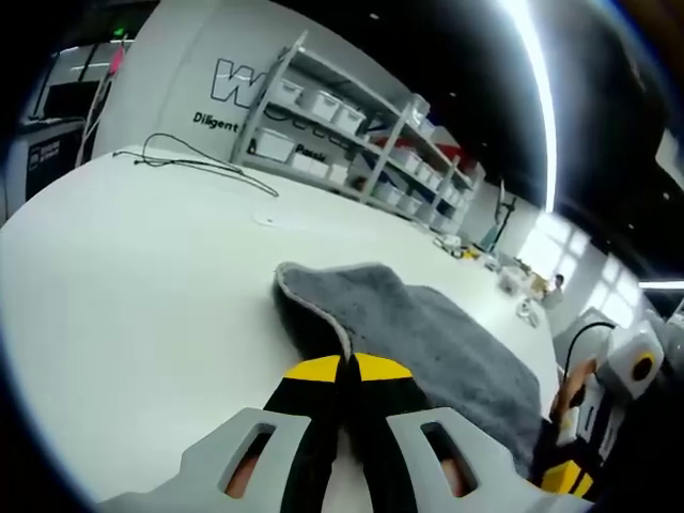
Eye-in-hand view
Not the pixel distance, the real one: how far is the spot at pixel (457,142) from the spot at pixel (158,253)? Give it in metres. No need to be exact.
approximately 5.33 metres
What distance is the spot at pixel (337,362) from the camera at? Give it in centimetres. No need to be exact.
approximately 10 centimetres
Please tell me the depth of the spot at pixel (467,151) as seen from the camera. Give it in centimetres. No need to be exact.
approximately 425 centimetres
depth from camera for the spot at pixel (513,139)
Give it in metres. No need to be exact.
approximately 2.74 metres
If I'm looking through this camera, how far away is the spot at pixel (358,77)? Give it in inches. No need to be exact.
approximately 92 inches
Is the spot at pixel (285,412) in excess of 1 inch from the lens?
yes
